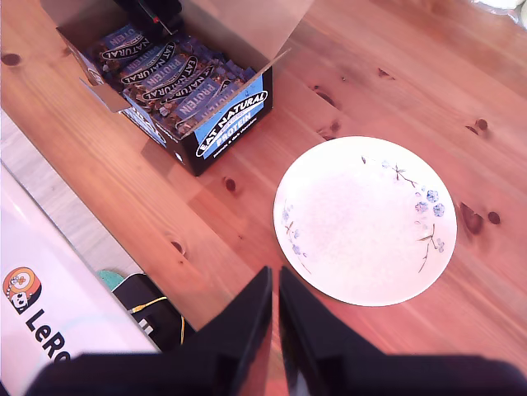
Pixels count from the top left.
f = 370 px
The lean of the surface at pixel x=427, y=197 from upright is 53 degrees.
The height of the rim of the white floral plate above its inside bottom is 1 inch.
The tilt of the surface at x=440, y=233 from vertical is 42 degrees.
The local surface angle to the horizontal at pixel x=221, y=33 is 90 degrees.
